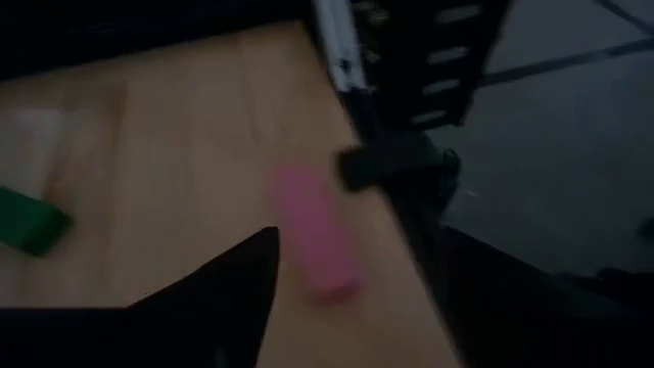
To carry something from the pink block located at (314, 234) over to the green block located at (30, 221), which direction in the camera image does the arm travel, right or left? Answer: left
To wedge a folded napkin into the gap between the green block located at (30, 221) and the pink block located at (314, 234), which side of the pink block located at (314, 234) should it go against, from the camera's view: right or left? Answer: left
